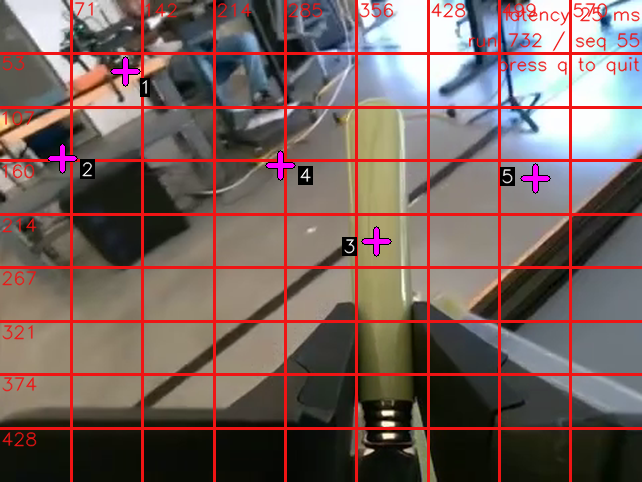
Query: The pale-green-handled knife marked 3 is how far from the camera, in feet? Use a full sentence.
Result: The pale-green-handled knife marked 3 has a depth from the camera of 0.3 ft.
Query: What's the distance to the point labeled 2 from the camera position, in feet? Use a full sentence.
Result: The camera is separated from the point labeled 2 by 10.7 ft.
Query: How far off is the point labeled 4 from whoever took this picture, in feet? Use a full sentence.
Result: The depth at the point labeled 4 is 10.2 ft.
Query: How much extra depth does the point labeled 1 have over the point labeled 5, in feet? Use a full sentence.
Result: The depth of the point labeled 1 exceeds that of the point labeled 5 by 2.3 ft.
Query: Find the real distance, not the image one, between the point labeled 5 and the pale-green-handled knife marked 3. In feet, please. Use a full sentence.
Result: From the point labeled 5 to the pale-green-handled knife marked 3 it is 6.6 ft.
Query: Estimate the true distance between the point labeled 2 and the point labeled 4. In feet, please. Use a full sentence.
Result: The vector from the point labeled 2 to the point labeled 4 has a length of 5.3 ft.
